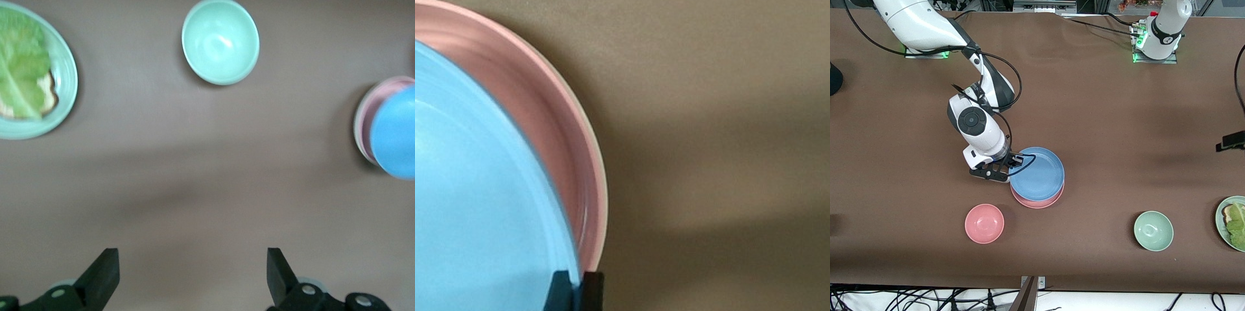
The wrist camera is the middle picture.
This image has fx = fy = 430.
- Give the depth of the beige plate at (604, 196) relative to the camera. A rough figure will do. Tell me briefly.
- The beige plate at (604, 196) sits about 22 cm away.
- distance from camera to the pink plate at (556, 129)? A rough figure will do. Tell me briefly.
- Its depth is about 22 cm.
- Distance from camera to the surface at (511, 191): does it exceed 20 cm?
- no
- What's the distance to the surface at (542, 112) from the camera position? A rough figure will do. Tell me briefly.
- Looks like 22 cm.
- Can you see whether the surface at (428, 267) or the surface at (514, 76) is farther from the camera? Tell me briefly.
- The surface at (514, 76).
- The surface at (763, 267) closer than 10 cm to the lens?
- no
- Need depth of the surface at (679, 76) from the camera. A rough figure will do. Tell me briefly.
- Depth: 23 cm.
